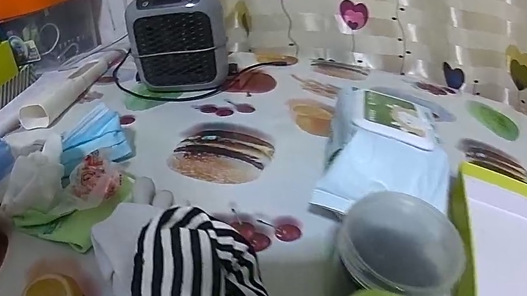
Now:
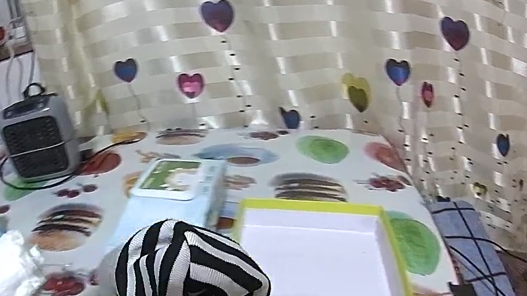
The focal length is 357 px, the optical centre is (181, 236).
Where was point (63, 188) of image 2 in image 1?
[208, 103]
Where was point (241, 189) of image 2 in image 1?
hidden
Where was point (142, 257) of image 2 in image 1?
moved
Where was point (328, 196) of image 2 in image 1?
[515, 178]
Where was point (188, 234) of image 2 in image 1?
moved
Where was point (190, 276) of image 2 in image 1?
moved
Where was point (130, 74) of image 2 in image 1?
out of view
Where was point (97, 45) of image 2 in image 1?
out of view
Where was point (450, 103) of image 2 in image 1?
out of view
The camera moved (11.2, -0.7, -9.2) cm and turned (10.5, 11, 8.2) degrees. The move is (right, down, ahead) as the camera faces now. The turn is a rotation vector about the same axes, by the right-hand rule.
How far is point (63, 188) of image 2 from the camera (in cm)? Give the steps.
In image 1: (208, 103)
Lens distortion: too large to triangulate
Depth ≈ 51.3 cm
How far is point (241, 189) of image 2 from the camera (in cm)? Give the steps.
In image 1: hidden, so can't triangulate
Depth ≈ 45.2 cm
